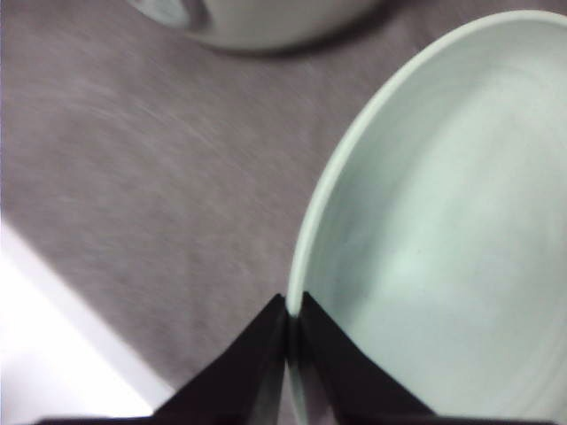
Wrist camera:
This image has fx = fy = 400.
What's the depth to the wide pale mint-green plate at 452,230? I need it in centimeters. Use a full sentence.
Measured from the camera, the wide pale mint-green plate at 452,230 is 15.8 cm away.
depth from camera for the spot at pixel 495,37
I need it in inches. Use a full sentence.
The spot at pixel 495,37 is at a depth of 5.2 in.
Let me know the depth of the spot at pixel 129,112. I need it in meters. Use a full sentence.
The spot at pixel 129,112 has a depth from the camera of 0.321 m.
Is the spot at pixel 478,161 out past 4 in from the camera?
Yes
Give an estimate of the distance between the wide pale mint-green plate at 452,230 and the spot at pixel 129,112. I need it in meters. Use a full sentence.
The straight-line distance between the wide pale mint-green plate at 452,230 and the spot at pixel 129,112 is 0.266 m.
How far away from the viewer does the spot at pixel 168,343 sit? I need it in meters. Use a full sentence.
Along the camera's viewing axis, the spot at pixel 168,343 is 0.276 m out.
